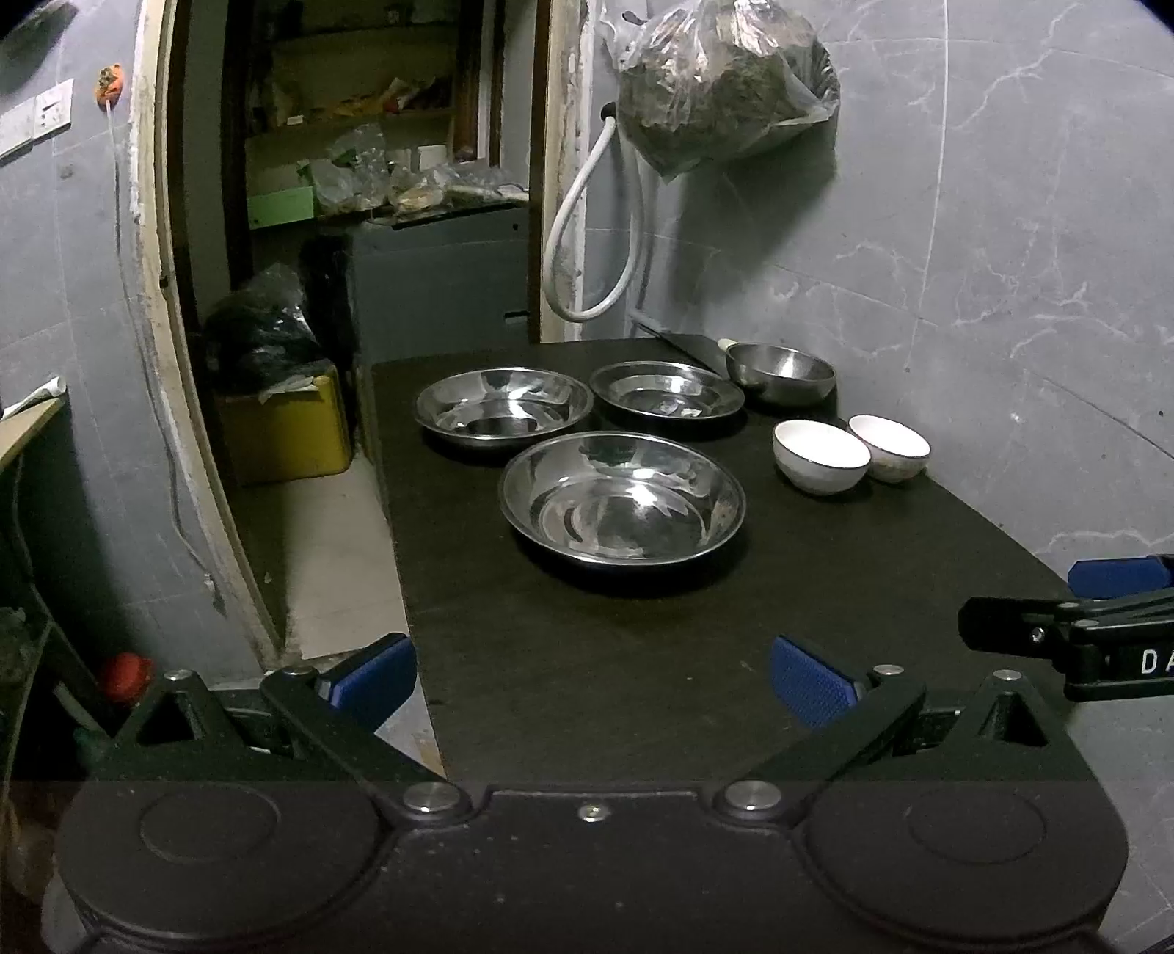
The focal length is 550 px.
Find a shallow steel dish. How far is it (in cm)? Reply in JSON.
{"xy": [601, 498], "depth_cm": 40.4}
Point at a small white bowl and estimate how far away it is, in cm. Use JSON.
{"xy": [821, 459], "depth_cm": 45.0}
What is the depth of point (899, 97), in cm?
37.6
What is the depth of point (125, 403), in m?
0.685
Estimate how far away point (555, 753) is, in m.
0.235
